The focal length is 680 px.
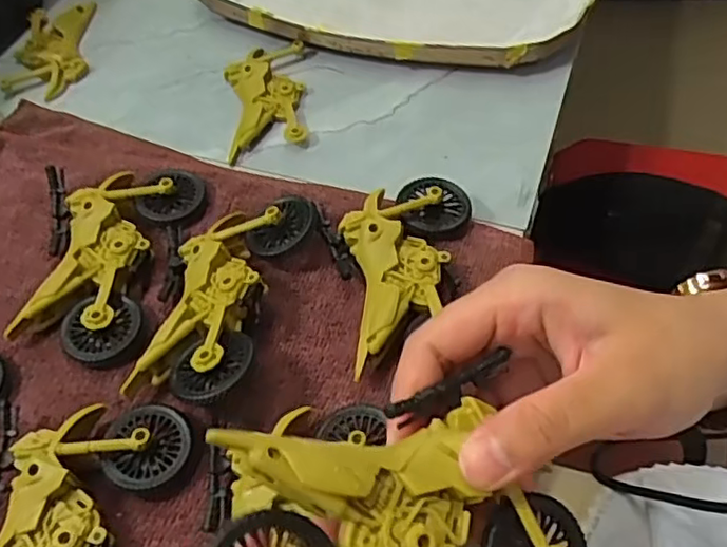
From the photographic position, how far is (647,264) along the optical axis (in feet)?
2.28

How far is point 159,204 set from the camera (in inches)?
14.17

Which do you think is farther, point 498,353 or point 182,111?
point 182,111

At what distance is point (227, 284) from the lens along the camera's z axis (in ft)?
1.01

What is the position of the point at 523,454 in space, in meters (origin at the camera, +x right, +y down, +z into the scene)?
(0.045, 0.051, 0.192)

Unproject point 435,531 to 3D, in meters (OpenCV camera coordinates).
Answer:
(0.020, 0.073, 0.192)

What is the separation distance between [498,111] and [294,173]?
13.4 cm

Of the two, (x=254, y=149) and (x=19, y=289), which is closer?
(x=19, y=289)

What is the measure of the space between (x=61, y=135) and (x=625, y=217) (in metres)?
0.54

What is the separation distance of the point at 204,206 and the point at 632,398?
0.24 meters

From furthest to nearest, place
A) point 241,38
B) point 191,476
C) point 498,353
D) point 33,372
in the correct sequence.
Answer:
1. point 241,38
2. point 33,372
3. point 191,476
4. point 498,353

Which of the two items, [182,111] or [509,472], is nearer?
[509,472]

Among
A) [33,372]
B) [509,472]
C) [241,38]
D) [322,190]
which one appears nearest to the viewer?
[509,472]

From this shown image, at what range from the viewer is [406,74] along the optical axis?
1.446ft

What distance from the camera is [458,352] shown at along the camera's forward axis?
0.724 ft

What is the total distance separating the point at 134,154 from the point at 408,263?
0.18 metres

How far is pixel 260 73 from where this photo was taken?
0.43 metres

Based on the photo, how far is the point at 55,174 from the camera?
356 mm

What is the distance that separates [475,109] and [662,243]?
35.5 cm

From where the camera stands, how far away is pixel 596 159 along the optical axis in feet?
2.63

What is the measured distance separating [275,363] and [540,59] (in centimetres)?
26.1

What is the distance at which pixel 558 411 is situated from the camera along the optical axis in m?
0.19

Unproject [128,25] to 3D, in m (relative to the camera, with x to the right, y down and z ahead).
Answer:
(-0.167, -0.175, 0.483)
